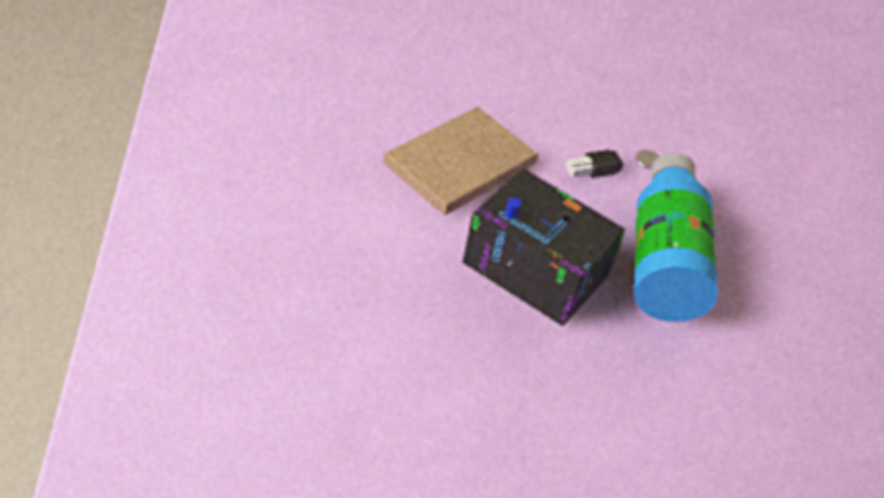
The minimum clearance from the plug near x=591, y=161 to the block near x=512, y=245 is 2.3 inches.
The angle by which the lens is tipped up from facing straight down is 44°.
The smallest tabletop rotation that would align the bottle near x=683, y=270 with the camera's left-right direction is 82°.
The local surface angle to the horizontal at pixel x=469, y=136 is 0°.
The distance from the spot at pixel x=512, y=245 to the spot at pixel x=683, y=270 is 3.9 inches.
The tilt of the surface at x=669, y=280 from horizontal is 90°.
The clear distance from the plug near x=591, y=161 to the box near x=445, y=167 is 0.8 inches.
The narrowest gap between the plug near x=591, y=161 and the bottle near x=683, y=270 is 1.0 inches.
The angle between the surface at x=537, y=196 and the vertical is 90°.
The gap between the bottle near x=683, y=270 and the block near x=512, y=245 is 0.4 inches.
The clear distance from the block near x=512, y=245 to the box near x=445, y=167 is 1.0 inches.
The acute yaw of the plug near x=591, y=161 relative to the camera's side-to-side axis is 20°.
